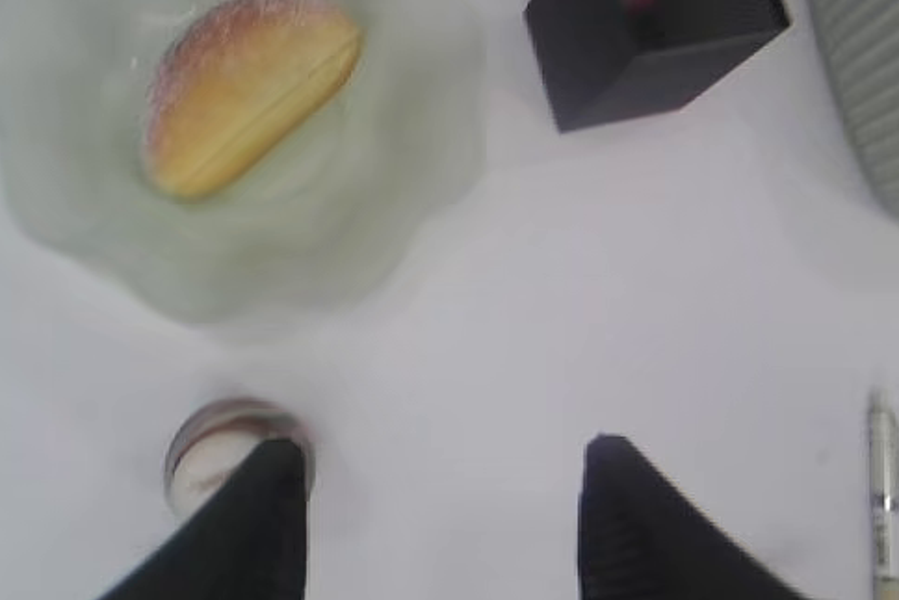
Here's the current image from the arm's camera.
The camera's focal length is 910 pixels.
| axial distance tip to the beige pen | 305 millimetres |
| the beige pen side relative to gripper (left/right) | Right |
